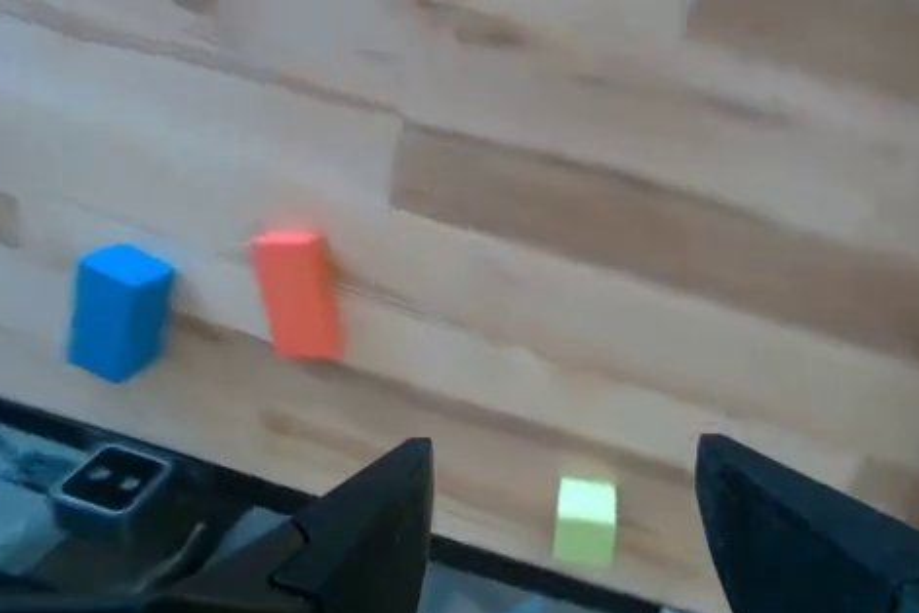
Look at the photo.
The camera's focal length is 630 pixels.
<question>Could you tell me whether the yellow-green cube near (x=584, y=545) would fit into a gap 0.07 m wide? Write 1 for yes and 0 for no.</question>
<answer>1</answer>
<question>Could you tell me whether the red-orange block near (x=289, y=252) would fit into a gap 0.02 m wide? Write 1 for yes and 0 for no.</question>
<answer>0</answer>
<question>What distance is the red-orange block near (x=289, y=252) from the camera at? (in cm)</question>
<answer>29.2</answer>
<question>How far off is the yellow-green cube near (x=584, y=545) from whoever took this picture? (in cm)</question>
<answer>32.1</answer>
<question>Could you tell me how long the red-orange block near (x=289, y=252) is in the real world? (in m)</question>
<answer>0.062</answer>
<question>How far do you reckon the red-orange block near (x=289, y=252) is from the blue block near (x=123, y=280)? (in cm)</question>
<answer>8.1</answer>
